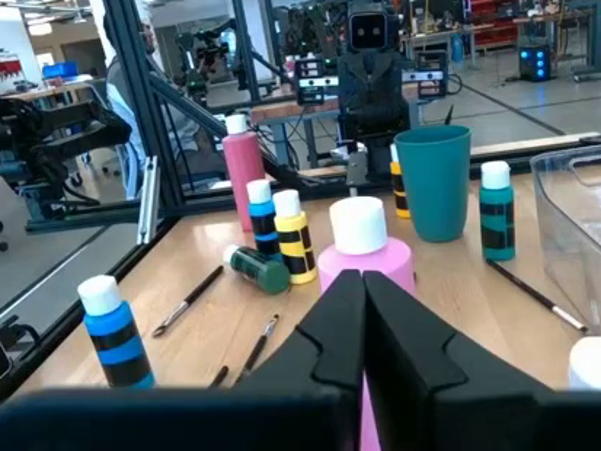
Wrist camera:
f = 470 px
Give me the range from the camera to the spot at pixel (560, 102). 4.438 meters
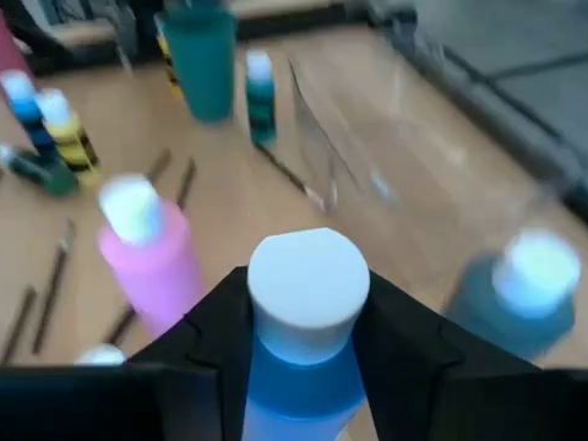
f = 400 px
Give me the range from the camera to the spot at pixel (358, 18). 0.704 meters
